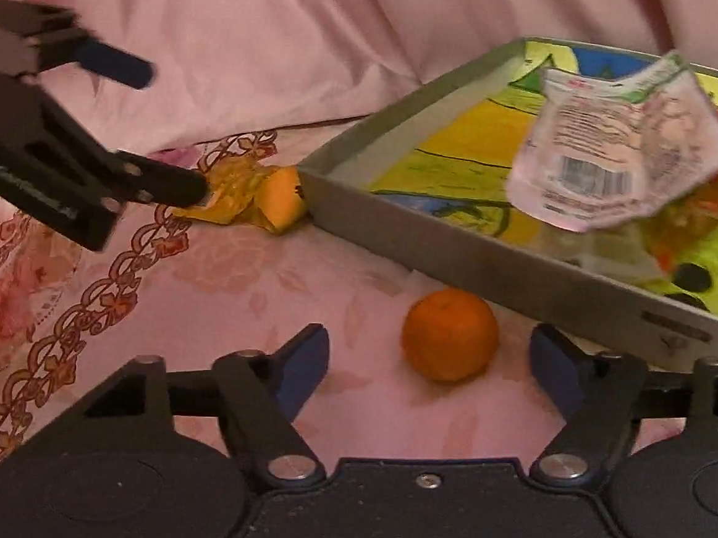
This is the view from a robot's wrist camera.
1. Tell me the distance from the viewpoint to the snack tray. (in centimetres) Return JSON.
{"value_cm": 15.1}
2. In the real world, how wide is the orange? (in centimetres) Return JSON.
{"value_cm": 3.3}
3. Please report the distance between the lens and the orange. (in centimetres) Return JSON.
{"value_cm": 14.8}
